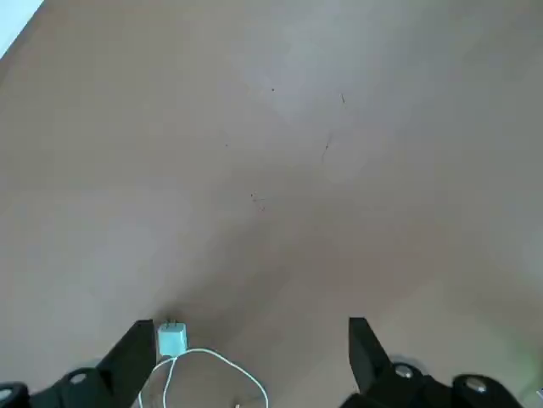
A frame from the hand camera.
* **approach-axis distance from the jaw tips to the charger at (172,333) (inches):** 13.8
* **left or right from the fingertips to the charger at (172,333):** left
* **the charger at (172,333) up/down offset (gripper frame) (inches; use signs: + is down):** 7.6
